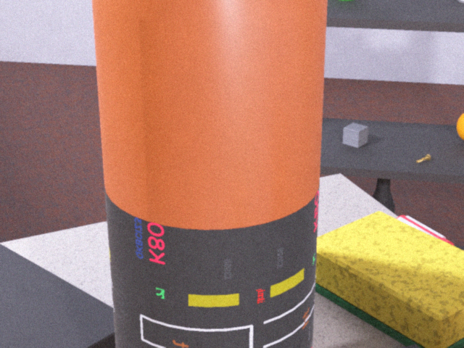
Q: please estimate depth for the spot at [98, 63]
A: 13.0 inches
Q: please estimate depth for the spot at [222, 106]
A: 12.1 inches
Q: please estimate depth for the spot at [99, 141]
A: 109.5 inches
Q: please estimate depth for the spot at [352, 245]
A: 22.2 inches
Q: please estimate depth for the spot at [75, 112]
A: 118.8 inches
